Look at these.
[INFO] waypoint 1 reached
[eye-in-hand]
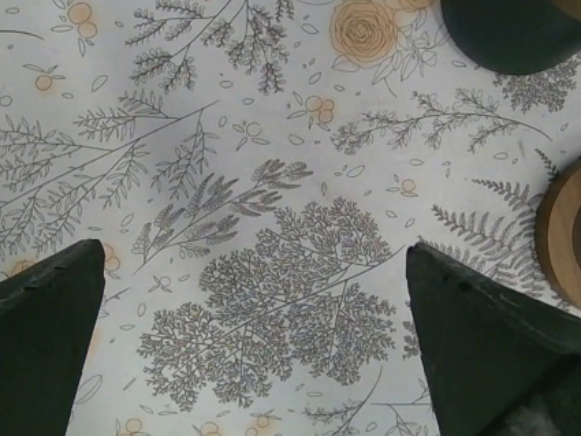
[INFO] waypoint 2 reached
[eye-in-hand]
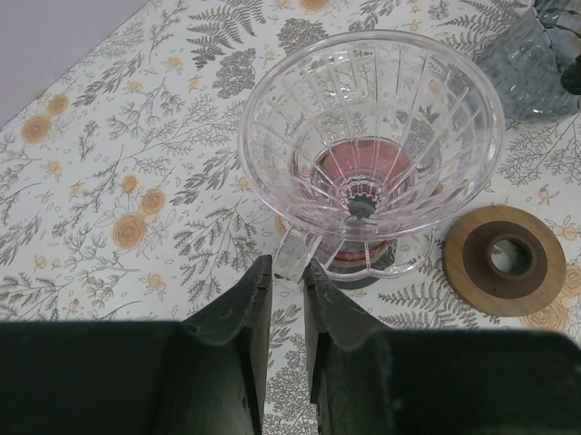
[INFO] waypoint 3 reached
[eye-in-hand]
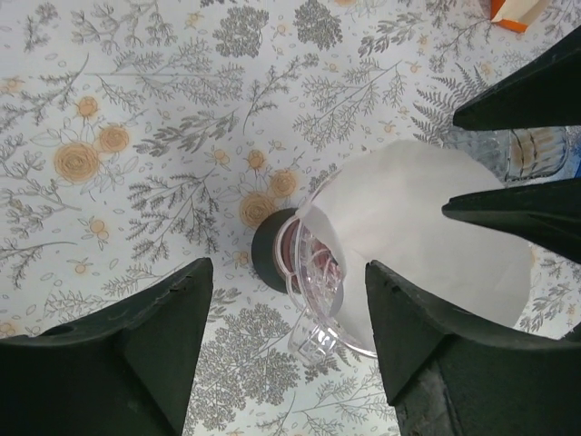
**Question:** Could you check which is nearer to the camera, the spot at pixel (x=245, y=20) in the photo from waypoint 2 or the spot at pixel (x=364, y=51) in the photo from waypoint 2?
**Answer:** The spot at pixel (x=364, y=51) in the photo from waypoint 2

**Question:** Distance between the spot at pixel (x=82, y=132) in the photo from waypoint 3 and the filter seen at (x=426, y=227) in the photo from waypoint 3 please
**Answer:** Approximately 33.2 centimetres

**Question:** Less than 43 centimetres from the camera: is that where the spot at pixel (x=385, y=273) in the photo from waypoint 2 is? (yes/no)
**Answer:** Yes

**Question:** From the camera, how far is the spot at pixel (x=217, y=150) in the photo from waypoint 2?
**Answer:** Approximately 39.6 centimetres

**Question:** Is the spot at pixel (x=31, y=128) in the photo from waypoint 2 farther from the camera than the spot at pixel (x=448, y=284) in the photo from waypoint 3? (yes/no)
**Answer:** Yes

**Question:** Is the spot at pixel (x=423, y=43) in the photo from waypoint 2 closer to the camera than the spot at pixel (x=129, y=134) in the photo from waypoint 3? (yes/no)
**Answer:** Yes

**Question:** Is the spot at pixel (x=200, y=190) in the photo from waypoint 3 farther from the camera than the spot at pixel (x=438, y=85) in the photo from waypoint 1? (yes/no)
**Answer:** Yes

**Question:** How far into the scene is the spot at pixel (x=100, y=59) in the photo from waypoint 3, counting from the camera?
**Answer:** Approximately 35.2 centimetres

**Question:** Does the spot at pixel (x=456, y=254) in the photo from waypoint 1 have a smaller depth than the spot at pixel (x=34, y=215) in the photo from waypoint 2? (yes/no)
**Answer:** Yes

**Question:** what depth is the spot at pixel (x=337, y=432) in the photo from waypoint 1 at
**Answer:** Approximately 31.4 centimetres

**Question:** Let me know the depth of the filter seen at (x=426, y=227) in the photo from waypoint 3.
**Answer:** Approximately 17.6 centimetres

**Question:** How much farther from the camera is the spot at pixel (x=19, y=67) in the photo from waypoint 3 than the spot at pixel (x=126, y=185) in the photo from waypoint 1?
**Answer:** 4.8 centimetres

